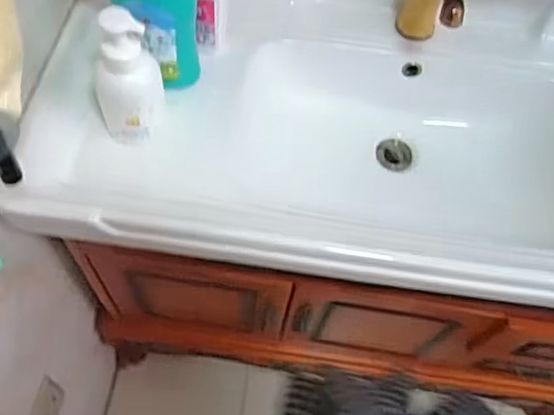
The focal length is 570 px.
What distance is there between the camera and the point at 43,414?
0.962 m

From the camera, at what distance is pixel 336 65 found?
35.44 inches

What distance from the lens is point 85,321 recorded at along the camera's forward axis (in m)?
1.090

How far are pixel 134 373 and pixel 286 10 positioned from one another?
90.2 centimetres

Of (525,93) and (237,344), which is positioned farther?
(237,344)

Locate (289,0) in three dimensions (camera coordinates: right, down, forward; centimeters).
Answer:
(2.0, -33.2, 87.5)

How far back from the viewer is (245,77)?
34.58 inches

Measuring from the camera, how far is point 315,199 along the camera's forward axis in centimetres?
96.9

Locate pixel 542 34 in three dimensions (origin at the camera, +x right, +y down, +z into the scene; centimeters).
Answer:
(42.9, -27.9, 88.9)

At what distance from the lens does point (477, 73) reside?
2.842 feet

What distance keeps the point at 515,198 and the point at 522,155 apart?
0.066 m

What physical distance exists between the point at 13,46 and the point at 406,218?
0.729 meters

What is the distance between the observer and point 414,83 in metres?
0.900

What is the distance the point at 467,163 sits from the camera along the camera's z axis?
889mm

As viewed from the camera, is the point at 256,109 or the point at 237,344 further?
the point at 237,344

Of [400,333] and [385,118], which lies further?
[400,333]

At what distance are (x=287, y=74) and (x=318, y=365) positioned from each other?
2.045 ft

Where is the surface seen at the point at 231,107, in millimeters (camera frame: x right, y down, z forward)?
(-72, -161, 894)

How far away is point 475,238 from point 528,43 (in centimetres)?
32.6

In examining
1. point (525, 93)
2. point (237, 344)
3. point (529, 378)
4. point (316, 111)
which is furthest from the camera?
point (237, 344)

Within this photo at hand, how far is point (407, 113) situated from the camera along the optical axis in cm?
91.9

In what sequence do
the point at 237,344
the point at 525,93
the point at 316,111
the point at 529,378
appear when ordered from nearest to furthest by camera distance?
1. the point at 525,93
2. the point at 316,111
3. the point at 529,378
4. the point at 237,344

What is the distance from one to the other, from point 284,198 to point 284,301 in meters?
0.168
